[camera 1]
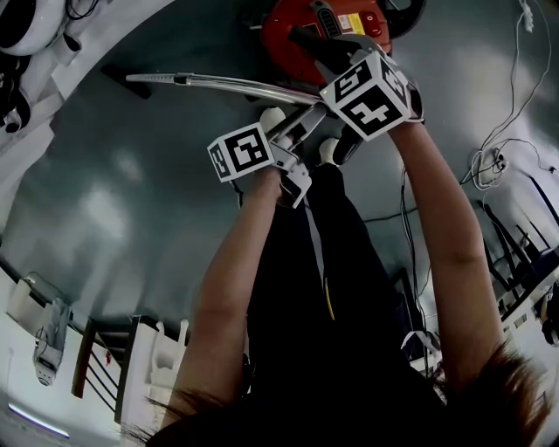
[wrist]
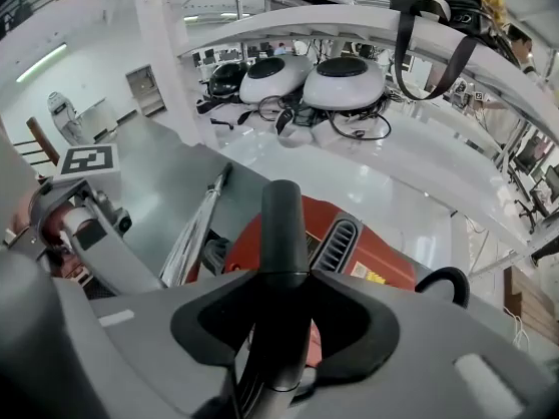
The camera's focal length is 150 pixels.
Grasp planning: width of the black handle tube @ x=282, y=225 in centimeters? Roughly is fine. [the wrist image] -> 3
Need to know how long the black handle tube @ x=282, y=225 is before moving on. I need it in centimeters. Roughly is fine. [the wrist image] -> 7
